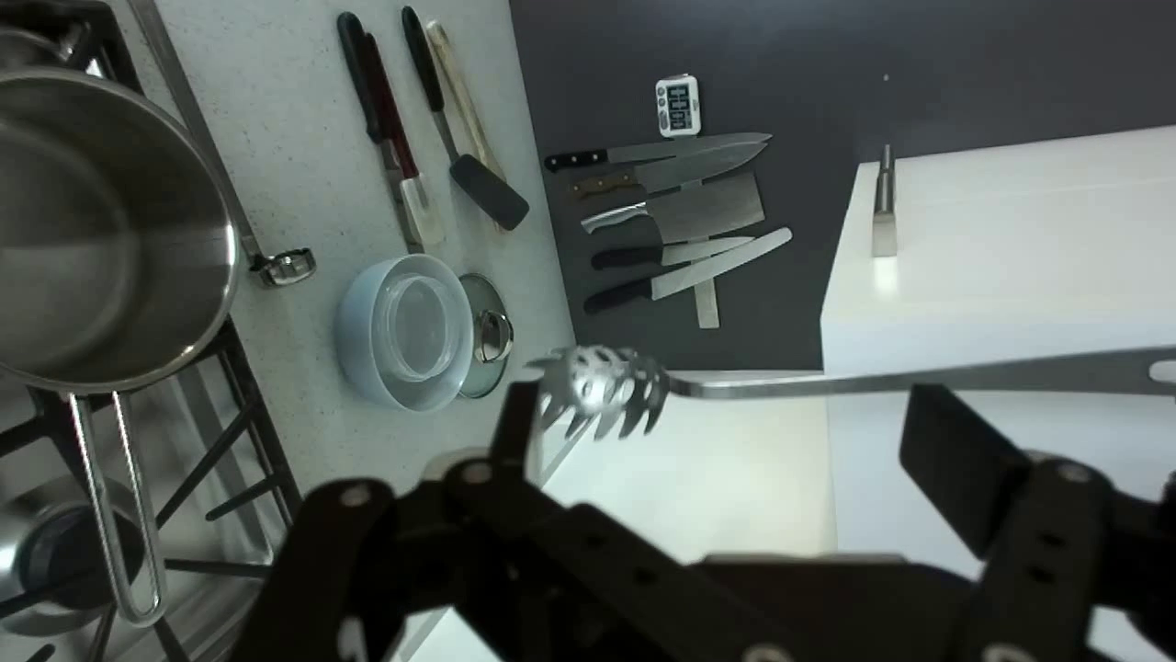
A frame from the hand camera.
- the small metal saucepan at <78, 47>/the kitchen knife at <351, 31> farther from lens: kitchen knife
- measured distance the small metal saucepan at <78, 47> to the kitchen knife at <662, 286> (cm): 82.5
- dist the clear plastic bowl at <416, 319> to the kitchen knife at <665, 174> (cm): 50.4
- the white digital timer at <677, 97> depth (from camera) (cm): 103.1
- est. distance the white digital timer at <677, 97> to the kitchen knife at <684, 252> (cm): 24.1
